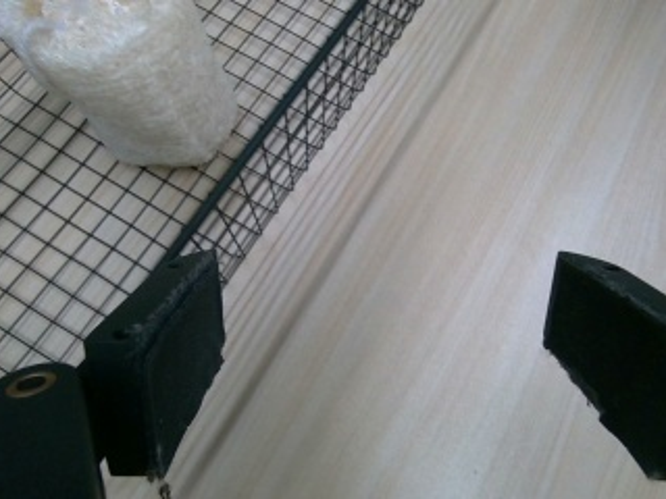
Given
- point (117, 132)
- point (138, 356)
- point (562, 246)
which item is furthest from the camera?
point (562, 246)

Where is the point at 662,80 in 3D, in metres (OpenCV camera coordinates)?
(0.186, -0.096, 0.248)

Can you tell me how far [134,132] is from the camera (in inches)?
6.89

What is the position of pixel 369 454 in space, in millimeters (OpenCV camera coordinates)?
(15, 87, 190)

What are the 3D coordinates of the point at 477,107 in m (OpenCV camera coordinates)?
(0.077, -0.076, 0.238)

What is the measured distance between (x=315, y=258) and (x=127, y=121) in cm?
9.5

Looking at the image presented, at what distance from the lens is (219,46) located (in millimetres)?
241

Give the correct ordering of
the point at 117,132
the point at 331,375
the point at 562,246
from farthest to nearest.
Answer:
1. the point at 562,246
2. the point at 331,375
3. the point at 117,132

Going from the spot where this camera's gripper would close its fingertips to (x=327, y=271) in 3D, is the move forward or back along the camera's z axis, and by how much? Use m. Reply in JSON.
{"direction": "forward", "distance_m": 0.097}

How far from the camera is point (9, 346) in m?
0.194

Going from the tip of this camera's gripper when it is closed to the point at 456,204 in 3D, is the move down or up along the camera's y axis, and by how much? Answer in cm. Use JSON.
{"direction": "up", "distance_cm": 3.0}

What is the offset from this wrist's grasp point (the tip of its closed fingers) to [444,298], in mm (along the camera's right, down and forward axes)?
(39, 15, 96)

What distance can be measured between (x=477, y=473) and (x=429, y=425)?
0.028m

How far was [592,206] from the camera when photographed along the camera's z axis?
0.225m

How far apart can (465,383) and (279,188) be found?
0.125 meters

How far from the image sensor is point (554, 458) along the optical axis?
19.2 cm

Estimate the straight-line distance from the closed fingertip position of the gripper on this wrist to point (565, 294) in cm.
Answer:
4.1

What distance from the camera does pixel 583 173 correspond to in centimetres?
23.0

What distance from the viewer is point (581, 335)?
0.085 m

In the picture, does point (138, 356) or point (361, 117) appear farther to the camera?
point (361, 117)

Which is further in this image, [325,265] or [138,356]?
[325,265]

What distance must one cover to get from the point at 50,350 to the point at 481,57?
0.843ft

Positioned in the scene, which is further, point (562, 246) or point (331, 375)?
point (562, 246)

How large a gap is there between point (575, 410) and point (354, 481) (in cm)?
10.3

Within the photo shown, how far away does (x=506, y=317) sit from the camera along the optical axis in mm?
208

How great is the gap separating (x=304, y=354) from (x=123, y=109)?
0.393 ft

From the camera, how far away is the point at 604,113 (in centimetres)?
24.0
